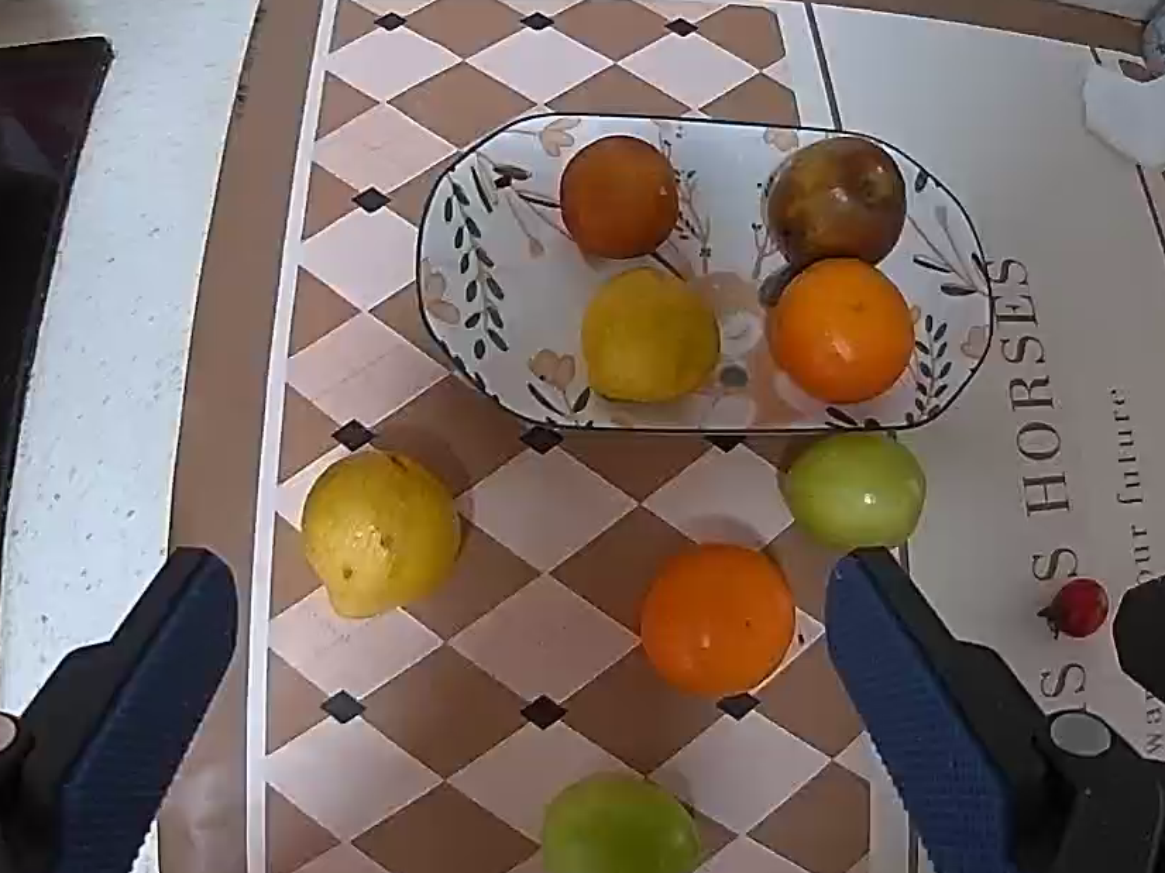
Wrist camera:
- i wonder if the yellow fruit at 649,334 is wider than 2 cm
Reply YES or NO.
- YES
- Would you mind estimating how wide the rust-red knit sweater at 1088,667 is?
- Not in the image
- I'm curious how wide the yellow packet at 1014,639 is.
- Not visible
- Locate the floral oval plate with one point.
- 466,264
- Find a brown apple. Give the pixel, then the depth in centimeters.
- 835,203, 36.1 cm
